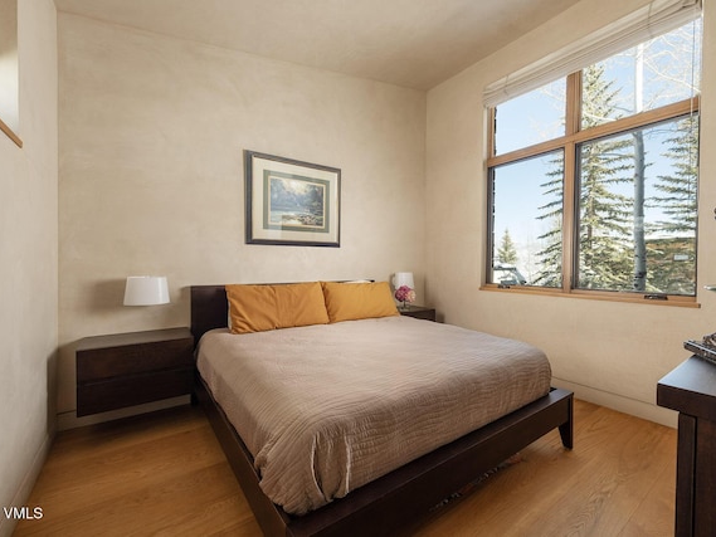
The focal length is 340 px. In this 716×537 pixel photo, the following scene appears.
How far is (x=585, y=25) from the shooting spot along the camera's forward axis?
255cm

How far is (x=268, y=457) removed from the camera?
1177 mm

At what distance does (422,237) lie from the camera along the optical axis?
4.06 m

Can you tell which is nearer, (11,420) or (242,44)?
(11,420)

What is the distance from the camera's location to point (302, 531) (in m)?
1.05

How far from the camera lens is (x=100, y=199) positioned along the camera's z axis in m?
2.45

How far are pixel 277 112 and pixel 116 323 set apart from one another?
222 cm

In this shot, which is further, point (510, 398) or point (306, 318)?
point (306, 318)

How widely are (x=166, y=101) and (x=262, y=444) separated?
2.69m

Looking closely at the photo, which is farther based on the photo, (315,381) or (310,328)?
(310,328)

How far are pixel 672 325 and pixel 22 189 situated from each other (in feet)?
12.3

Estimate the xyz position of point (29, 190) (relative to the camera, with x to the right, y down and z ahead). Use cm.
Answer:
(-168, -40, 172)

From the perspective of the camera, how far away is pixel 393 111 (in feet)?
12.5

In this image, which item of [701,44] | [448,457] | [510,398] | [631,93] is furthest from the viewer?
[631,93]

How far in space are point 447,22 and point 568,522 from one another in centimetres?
332

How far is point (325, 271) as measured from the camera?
11.2 feet

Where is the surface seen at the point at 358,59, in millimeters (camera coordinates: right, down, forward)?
(-1, -1992, 3228)

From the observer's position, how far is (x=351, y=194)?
3.56 meters

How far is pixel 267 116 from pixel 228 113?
1.12ft

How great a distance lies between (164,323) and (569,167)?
11.5 ft

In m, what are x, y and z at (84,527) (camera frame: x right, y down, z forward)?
(-1.16, 1.10, 1.44)

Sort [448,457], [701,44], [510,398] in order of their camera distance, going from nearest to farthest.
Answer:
1. [448,457]
2. [510,398]
3. [701,44]

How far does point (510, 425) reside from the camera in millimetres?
1664
